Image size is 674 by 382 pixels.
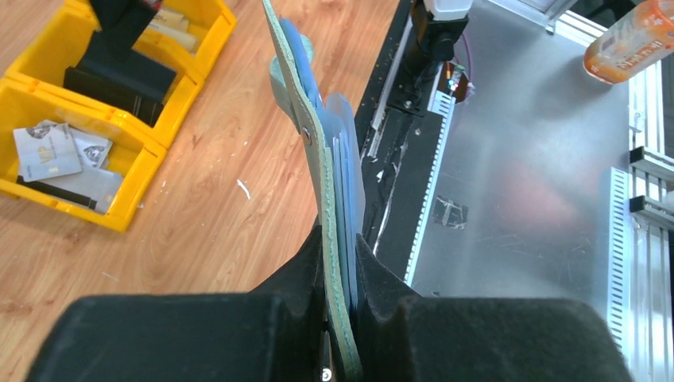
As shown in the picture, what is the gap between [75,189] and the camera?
1.370 ft

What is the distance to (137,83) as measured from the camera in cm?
39.7

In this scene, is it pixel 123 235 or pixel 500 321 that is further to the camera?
pixel 123 235

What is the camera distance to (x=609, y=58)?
2.216 feet

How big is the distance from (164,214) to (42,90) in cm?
19.3

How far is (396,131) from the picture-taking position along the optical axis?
57.2 centimetres

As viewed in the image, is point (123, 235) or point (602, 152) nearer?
point (123, 235)

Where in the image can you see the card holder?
(311, 152)

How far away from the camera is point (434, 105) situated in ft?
1.987

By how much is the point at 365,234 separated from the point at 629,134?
0.612 metres

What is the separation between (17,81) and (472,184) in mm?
627

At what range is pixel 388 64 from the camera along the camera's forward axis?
0.612 m

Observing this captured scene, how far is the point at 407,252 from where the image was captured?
0.509 metres

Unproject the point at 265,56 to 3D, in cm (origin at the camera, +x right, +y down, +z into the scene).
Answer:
(-12.7, -22.6, 56.3)

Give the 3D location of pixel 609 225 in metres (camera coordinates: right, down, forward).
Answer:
(0.478, 0.056, 0.609)

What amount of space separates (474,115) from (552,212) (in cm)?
21.6

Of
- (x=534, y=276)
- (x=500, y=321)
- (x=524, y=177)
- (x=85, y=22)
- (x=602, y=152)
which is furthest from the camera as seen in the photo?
(x=602, y=152)

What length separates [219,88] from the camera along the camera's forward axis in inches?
20.73
